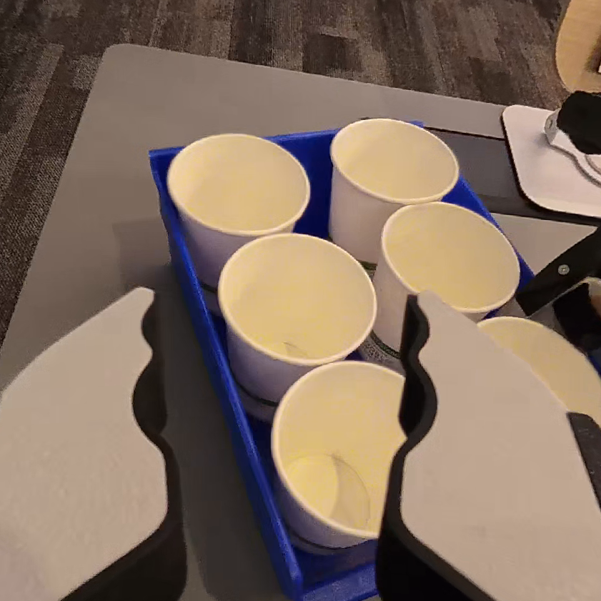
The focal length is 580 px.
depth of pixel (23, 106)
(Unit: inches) About 63.5 inches
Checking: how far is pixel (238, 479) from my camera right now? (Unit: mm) About 362 millimetres
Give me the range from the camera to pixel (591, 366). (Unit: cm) About 32.0 centimetres
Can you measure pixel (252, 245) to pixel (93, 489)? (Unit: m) About 0.270 metres
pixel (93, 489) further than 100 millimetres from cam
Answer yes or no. No
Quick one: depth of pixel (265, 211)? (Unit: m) About 0.403 metres
